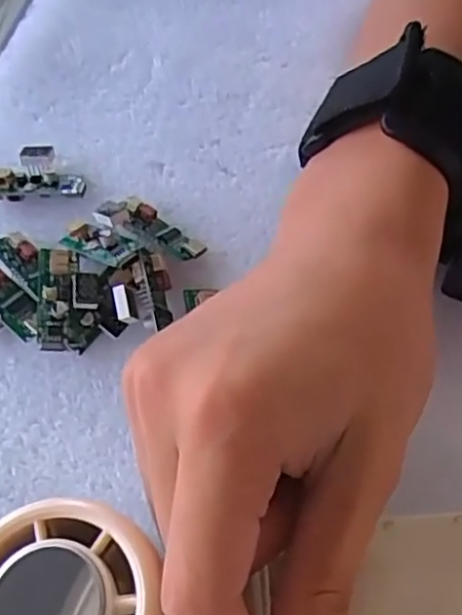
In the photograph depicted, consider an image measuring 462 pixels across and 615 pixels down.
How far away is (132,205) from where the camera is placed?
260 mm

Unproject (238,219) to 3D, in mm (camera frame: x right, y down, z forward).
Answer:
(3, -35, 264)

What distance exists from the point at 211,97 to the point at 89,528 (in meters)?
0.19

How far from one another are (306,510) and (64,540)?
6.3 cm

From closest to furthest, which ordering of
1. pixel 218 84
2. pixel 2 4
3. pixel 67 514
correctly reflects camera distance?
1. pixel 67 514
2. pixel 218 84
3. pixel 2 4

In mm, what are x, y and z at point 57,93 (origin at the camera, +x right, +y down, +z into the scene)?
(-76, -93, 297)

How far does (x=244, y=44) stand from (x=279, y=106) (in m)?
0.04

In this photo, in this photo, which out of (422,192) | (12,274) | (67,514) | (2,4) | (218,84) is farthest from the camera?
(2,4)

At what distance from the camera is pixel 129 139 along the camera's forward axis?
0.933 ft

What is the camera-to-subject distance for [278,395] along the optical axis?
15.0cm

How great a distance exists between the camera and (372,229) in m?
0.19

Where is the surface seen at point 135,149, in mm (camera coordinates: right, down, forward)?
(-40, -66, 282)

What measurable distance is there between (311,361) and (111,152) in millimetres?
161

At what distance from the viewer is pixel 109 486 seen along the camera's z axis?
9.08 inches

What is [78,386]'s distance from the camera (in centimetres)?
24.2

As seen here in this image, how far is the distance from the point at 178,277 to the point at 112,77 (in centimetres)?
10.9

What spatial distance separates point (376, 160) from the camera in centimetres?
20.5

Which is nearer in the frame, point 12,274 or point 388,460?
point 388,460

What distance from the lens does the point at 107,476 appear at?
0.758ft

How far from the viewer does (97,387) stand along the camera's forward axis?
9.51 inches

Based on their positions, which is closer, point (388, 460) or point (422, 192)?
point (388, 460)

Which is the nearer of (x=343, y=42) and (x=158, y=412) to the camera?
(x=158, y=412)

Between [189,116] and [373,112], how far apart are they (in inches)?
4.09
